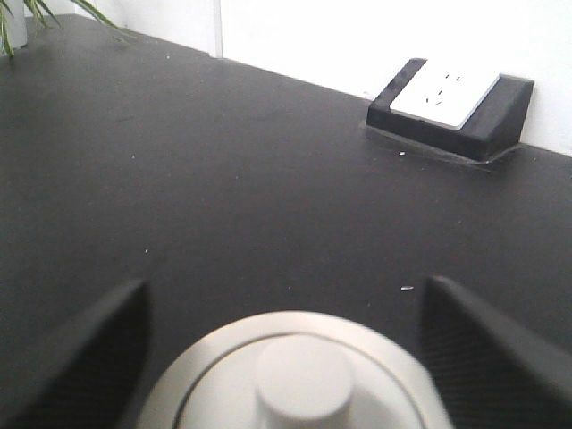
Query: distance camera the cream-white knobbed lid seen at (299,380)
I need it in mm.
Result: That's 93mm.
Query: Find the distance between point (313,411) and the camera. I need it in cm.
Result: I'd say 8.7cm.
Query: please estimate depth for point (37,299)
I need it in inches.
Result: About 10.2in.
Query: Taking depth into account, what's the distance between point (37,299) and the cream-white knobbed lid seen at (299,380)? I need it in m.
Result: Somewhere around 0.223m.
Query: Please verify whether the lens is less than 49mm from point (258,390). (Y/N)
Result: N.
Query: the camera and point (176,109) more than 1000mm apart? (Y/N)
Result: N.
